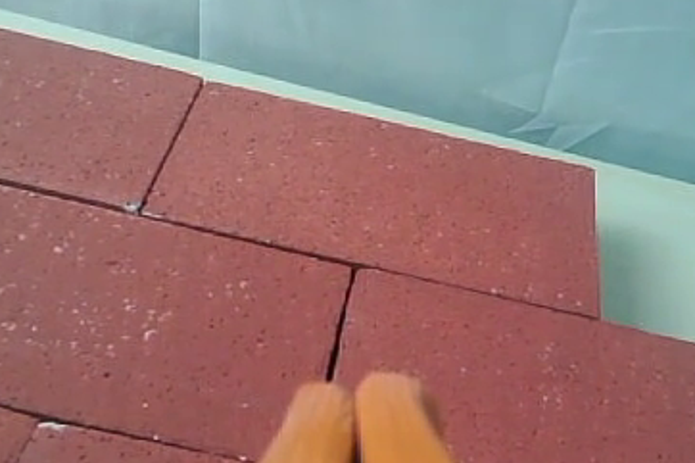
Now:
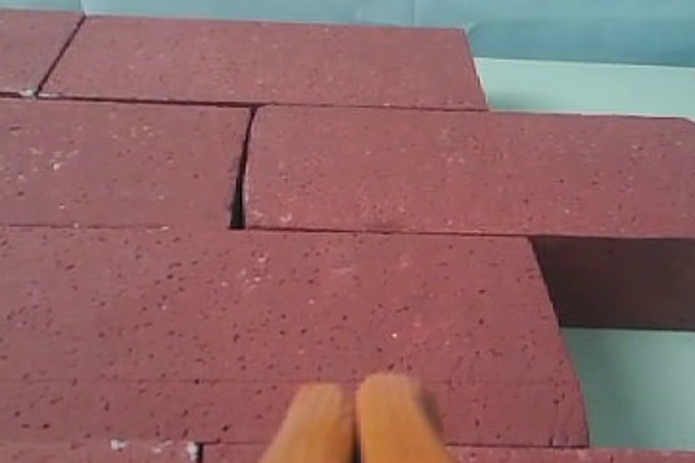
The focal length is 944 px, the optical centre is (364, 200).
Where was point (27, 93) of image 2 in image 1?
[131, 207]
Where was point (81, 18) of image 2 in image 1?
[198, 86]
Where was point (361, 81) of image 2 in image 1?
[473, 245]
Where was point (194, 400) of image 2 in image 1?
out of view
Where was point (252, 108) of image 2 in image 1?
[353, 270]
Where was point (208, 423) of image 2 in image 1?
out of view
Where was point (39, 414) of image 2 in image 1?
out of view
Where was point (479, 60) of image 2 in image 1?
[601, 165]
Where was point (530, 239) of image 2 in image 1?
out of view
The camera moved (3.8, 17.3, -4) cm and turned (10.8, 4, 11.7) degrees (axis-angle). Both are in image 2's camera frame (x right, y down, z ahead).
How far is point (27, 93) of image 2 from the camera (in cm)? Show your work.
Same point in image 1: (131, 207)
Lens distortion: small
Without the rotation = (131, 207) rotated by (-10.8, -4, -11.7) degrees = (79, 445)
Parallax in y = 445 − 93 = 352 px
Pixels from centre = 445 − 200 = 245 px
Depth = (focal length × move down − pixels from centre × move ahead) ÷ parallax = (944 × 17.3 − 245 × (-4)) ÷ 352 = (16331.2 − (-980)) ÷ 352 = 17311.2 ÷ 352 = 49.2 cm
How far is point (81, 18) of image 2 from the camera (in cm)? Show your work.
Same point in image 1: (198, 86)
Lens distortion: small
Without the rotation = (198, 86) rotated by (-10.8, -4, -11.7) degrees = (128, 306)
Parallax in y = 306 − 18 = 288 px
Pixels from centre = 306 − 200 = 106 px
Depth = (focal length × move down − pixels from centre × move ahead) ÷ parallax = (944 × 17.3 − 106 × (-4)) ÷ 288 = (16331.2 − (-424)) ÷ 288 = 16755.2 ÷ 288 = 58.2 cm
